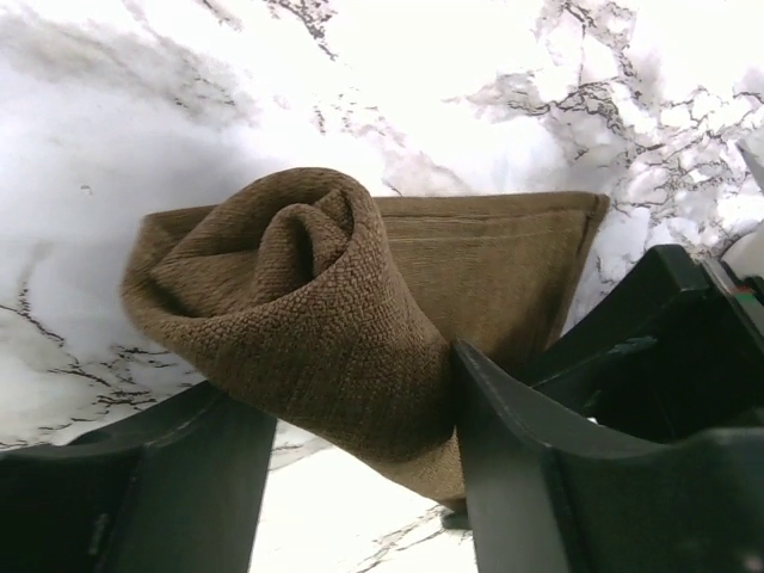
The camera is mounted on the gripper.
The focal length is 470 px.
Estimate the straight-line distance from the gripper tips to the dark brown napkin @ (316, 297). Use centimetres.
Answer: 5.8
